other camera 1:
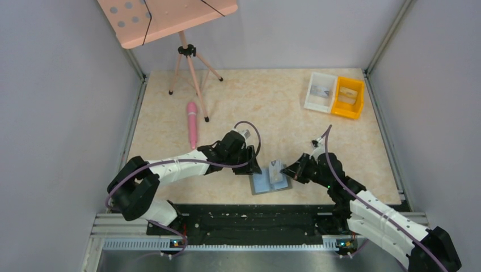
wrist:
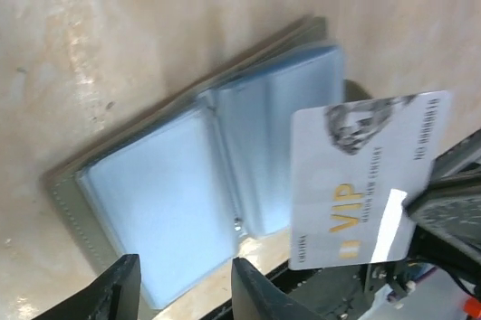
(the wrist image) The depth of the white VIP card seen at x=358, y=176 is 0.153 m.
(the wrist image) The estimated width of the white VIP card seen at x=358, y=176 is 0.055 m.
